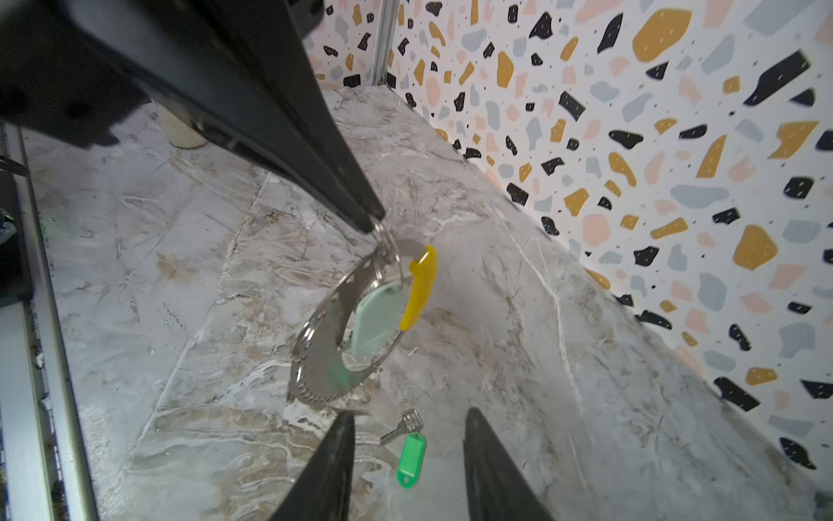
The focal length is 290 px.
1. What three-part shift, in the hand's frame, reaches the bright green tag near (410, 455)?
right by 0.1 inches, down by 9.2 inches, forward by 5.1 inches
